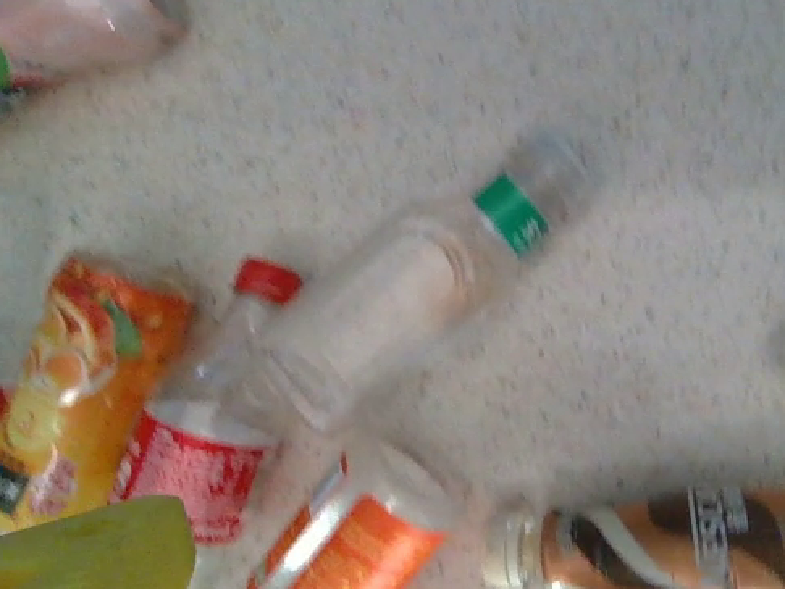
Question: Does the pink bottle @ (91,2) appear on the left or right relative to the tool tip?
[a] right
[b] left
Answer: b

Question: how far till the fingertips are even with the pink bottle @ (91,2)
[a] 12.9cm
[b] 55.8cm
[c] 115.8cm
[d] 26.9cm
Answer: d

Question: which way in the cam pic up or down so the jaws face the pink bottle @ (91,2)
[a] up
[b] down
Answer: a

